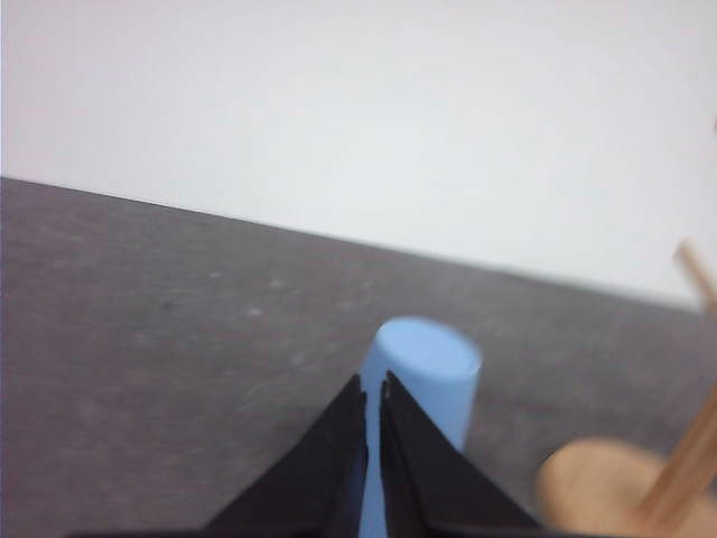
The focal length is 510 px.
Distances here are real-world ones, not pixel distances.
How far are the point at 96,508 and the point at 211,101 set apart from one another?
0.531 meters

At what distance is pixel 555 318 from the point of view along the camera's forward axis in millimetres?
686

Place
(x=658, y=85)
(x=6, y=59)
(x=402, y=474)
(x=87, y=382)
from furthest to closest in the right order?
(x=658, y=85), (x=6, y=59), (x=87, y=382), (x=402, y=474)

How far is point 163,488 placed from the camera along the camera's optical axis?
0.932 feet

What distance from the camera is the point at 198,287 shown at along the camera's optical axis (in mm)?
513

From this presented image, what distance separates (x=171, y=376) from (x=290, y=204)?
0.398 m

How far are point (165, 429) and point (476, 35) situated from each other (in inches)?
23.73

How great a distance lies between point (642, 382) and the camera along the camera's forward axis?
573 millimetres

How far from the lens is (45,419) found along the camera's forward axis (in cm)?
30.7

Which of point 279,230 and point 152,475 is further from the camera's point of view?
point 279,230

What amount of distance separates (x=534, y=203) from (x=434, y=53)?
0.272 meters

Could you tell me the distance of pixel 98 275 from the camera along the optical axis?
48.4cm

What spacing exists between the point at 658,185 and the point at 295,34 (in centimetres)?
58.9

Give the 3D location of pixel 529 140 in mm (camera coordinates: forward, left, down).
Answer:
(744, -227, -186)

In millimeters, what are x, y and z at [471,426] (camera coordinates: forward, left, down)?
(410, -79, 127)

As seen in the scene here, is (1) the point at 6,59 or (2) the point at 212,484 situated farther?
(1) the point at 6,59

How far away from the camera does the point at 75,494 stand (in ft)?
0.873

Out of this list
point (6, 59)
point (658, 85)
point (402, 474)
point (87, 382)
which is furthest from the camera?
point (658, 85)

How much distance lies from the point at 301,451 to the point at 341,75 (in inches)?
25.63

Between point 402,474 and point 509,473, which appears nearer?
point 402,474

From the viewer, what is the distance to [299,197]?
0.732 m

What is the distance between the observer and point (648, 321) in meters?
0.781

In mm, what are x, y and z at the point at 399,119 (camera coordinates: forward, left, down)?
(706, -36, -206)
